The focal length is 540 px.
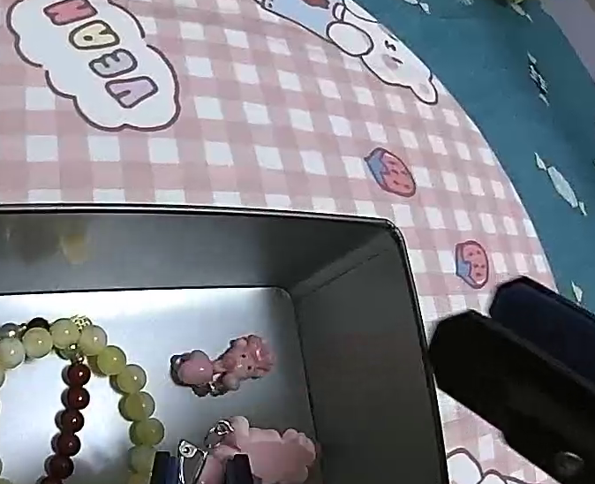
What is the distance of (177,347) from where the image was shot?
0.18 meters

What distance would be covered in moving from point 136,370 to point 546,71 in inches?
53.61

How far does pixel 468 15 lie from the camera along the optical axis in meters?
1.10

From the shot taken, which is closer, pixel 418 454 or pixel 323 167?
pixel 418 454

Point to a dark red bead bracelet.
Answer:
[5, 447]

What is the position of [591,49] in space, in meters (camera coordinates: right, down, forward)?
(0.931, -0.627, 1.439)

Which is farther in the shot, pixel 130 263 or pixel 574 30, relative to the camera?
pixel 574 30

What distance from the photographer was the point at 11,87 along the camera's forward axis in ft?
0.61

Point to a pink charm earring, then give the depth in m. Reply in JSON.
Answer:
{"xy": [270, 453], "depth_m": 0.125}

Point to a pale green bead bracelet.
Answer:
[58,429]

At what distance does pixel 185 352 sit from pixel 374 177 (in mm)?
137

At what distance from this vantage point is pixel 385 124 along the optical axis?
292 mm

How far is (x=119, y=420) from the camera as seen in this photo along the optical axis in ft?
0.52

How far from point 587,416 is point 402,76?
0.892ft

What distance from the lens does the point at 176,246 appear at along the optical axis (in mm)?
148

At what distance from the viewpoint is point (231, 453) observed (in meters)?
0.12

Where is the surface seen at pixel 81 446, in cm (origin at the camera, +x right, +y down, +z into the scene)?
(-6.6, 6.3, 15.0)

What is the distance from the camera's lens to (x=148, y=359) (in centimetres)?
17.4

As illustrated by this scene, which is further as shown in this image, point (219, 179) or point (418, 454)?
point (219, 179)

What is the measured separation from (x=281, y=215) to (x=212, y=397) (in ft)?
0.25
